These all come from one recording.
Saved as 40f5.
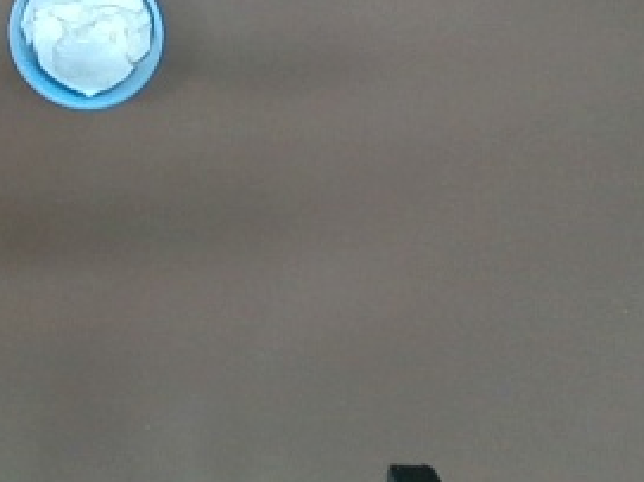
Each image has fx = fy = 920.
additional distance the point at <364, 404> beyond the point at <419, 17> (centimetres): 11.8
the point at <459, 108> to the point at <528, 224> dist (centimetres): 10.2
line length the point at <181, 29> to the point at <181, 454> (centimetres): 32.0
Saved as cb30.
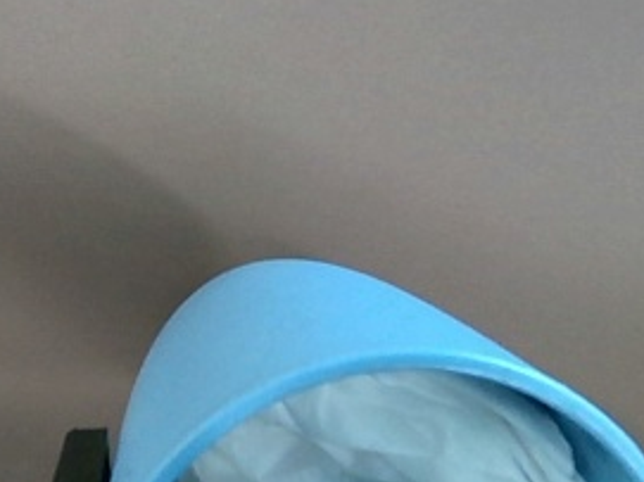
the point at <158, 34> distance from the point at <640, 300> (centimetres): 15.6
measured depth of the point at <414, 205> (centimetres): 26.2
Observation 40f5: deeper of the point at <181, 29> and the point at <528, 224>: point at <528, 224>
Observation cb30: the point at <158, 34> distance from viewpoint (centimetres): 23.6
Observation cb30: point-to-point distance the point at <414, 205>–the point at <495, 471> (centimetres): 11.2
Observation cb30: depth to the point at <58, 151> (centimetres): 23.9
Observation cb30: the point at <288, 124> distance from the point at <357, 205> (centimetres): 3.0
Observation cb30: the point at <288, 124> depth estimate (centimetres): 24.9
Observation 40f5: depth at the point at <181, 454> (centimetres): 69.5
